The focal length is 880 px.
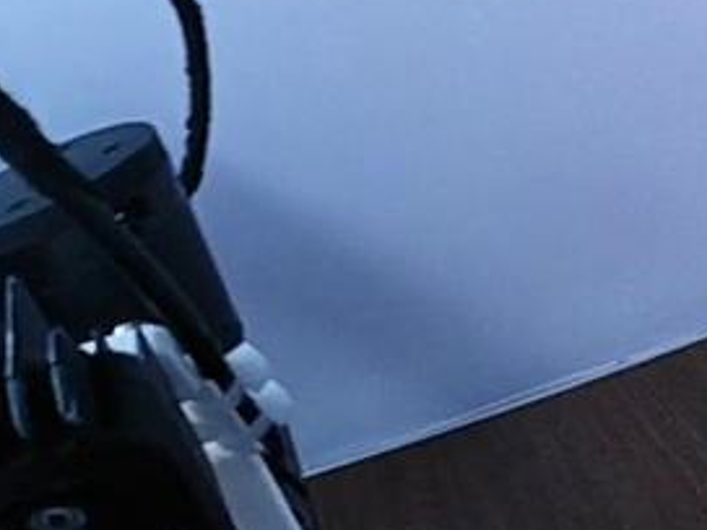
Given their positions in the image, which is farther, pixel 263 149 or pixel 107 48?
pixel 263 149

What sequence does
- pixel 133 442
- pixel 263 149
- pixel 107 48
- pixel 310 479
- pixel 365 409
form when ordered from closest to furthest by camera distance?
pixel 133 442 → pixel 107 48 → pixel 263 149 → pixel 310 479 → pixel 365 409

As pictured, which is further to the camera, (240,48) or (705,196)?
(705,196)

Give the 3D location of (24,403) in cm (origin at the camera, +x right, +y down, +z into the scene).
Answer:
(-3.3, 1.4, 8.4)

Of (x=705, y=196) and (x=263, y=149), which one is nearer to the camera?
(x=263, y=149)

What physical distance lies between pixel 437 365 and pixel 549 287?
122 mm

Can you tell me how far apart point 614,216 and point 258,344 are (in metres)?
0.331

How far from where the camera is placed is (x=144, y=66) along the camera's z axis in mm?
636

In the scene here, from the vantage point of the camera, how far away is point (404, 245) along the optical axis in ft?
2.402

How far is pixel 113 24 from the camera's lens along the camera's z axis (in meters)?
0.620

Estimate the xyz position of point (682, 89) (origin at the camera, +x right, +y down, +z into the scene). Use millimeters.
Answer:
(285, -153, 719)

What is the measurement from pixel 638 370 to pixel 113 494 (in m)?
0.707

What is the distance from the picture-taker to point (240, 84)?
656 mm

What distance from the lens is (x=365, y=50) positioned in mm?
663

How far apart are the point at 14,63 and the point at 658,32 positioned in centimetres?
51.5

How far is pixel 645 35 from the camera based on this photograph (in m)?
0.694

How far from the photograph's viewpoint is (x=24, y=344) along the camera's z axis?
0.088 metres

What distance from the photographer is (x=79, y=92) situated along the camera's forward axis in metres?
0.634

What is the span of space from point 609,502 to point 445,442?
16.1cm

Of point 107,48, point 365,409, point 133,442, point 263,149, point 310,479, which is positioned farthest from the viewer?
point 365,409

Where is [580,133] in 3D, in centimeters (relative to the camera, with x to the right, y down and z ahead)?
(19.1, -11.0, 72.0)

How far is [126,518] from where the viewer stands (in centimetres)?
9.6

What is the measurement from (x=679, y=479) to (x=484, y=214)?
10.52 inches
